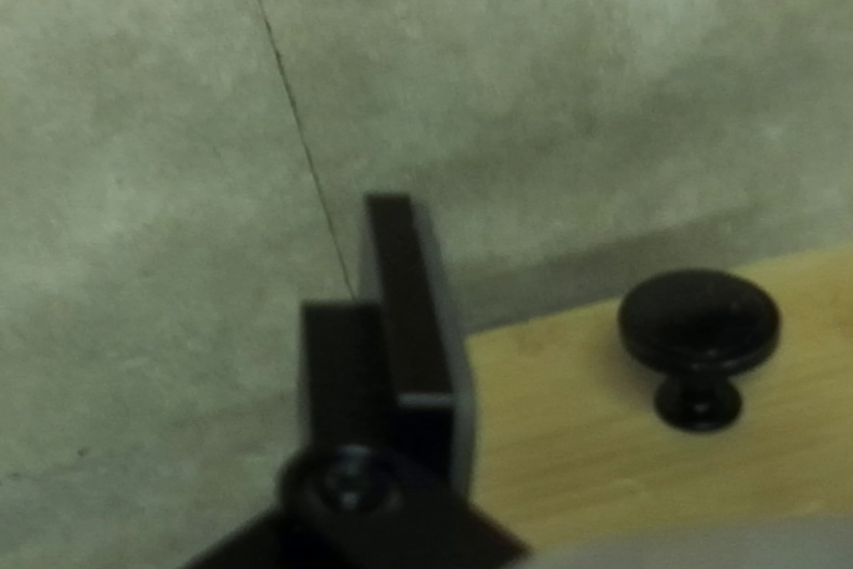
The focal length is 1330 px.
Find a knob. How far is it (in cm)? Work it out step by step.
Pixel: (695, 314)
Opposite edges: (673, 271), (741, 407)
Size in the image = √((741 − 673)² + (407 − 271)²) = 152 px
True size ≈ 3.2 cm
Depth = focal length × true size ÷ size in the image = 1330 × 3.2 ÷ 152 = 28.0 cm
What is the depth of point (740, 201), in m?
0.40
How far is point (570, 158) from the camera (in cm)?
37.7
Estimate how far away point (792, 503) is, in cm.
24.9
